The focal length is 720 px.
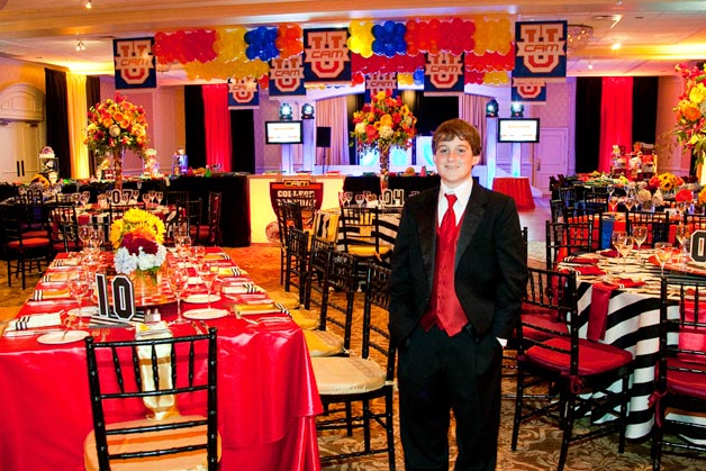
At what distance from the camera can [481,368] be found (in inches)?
114

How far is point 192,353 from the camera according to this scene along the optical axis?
278cm

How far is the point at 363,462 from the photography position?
3.79m

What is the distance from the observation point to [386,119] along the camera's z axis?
952cm

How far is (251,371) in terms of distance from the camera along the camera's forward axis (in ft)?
9.90

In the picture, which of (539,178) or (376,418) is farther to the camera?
(539,178)

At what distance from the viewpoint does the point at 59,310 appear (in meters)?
3.41

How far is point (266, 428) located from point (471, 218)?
49.0 inches

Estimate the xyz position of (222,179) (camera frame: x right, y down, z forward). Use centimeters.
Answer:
(-211, -90, 1161)

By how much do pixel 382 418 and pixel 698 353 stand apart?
1785mm

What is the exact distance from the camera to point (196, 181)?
11.6 metres

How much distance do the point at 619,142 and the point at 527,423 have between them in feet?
57.7

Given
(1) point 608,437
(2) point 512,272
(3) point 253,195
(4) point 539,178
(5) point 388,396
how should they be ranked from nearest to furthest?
(2) point 512,272 < (5) point 388,396 < (1) point 608,437 < (3) point 253,195 < (4) point 539,178

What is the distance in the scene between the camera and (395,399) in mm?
4701

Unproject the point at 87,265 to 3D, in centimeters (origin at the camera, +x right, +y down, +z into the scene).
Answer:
(-156, 18, 421)

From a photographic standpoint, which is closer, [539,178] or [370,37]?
[370,37]

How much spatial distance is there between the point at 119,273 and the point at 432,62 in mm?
7533

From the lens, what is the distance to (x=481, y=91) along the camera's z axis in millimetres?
19336

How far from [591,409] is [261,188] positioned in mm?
8399

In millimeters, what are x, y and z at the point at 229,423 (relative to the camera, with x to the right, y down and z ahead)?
(-519, 792, 3005)

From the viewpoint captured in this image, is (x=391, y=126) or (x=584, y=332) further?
(x=391, y=126)

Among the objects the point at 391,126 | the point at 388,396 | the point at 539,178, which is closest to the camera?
the point at 388,396

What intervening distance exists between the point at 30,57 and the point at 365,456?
14.3 meters
